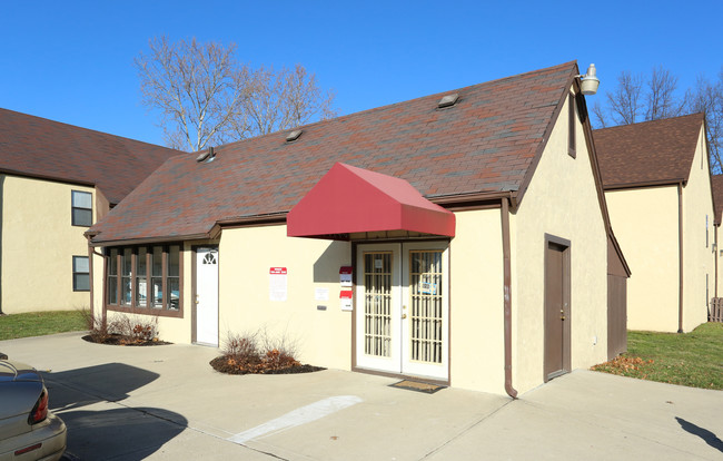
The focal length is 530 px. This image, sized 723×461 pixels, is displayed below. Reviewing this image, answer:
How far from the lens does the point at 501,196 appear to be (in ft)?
25.3

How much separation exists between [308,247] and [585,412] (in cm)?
556

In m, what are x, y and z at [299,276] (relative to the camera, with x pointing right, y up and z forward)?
(-1.21, -0.90, 10.40)

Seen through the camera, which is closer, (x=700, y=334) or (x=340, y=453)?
(x=340, y=453)

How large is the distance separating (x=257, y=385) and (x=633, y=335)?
44.2 feet

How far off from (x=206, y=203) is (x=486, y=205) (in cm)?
816

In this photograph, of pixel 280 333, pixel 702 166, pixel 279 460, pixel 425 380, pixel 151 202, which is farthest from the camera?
pixel 702 166

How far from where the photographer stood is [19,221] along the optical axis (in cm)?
2066

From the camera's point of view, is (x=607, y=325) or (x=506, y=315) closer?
(x=506, y=315)

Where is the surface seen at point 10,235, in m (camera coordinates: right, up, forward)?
(-13.40, -0.19, 20.31)

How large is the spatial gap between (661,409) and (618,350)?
5807 millimetres

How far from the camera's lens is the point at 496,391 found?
7699mm

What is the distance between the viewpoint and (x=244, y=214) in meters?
11.6

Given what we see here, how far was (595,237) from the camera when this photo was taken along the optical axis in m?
11.6

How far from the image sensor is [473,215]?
26.8 feet

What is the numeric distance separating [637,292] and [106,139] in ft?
82.8

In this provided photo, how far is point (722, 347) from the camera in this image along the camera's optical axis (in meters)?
14.3

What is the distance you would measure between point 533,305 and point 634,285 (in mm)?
12503

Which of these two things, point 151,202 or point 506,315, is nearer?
point 506,315

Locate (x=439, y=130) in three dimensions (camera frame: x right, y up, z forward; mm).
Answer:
(1586, 2014, 10758)

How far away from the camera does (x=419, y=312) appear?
8641mm

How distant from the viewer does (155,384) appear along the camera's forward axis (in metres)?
8.65

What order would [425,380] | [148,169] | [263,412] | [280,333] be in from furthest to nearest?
[148,169]
[280,333]
[425,380]
[263,412]
